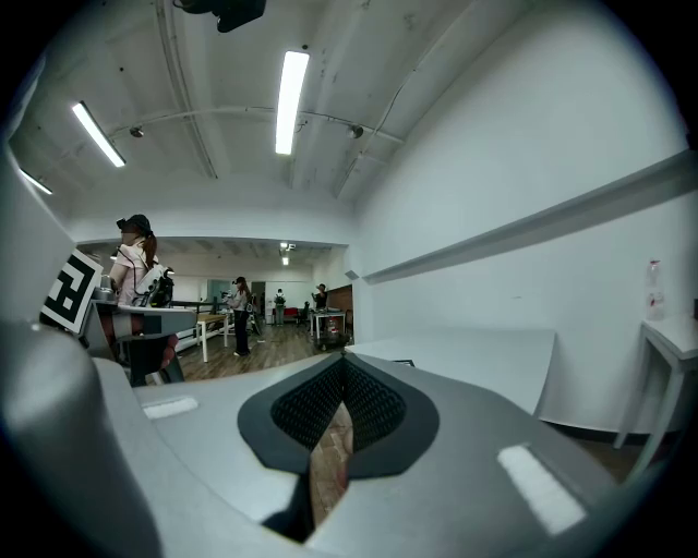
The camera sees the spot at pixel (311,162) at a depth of 2.29 meters.
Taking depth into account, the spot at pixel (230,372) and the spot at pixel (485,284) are 3.14 meters apart.
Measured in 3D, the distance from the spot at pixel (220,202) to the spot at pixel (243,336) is 2.49 meters.
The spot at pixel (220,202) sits 2.31 meters from the camera.
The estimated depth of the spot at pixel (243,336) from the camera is 2.75 meters.
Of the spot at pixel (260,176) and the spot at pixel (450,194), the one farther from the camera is the spot at pixel (260,176).
